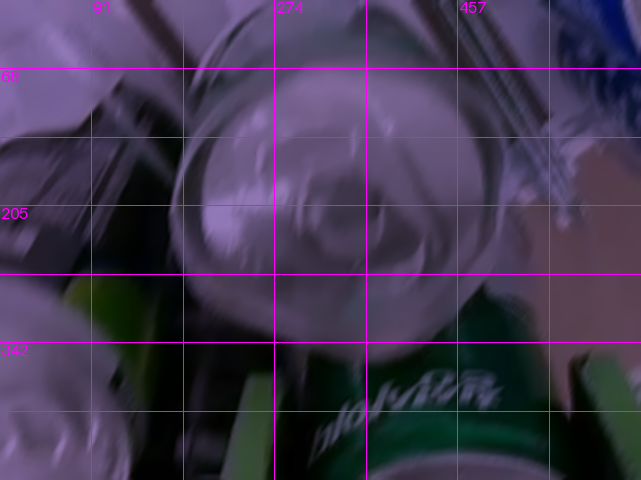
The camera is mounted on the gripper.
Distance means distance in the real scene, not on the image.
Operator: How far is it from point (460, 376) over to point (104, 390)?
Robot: Somewhere around 5.7 cm.
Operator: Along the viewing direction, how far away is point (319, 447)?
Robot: Approximately 13.7 cm.
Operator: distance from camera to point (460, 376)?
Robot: Its depth is about 13.4 cm.
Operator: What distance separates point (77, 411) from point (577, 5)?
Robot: 10.9 cm
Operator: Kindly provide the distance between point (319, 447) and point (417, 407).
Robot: About 1.8 cm apart.
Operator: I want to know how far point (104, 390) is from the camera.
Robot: Roughly 13.8 cm.
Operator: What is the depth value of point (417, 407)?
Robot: 12.9 cm, roughly.
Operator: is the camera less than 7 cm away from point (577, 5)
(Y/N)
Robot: N
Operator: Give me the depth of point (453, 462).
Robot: The depth is 12.0 cm.
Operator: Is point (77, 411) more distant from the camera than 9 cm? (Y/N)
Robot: Y
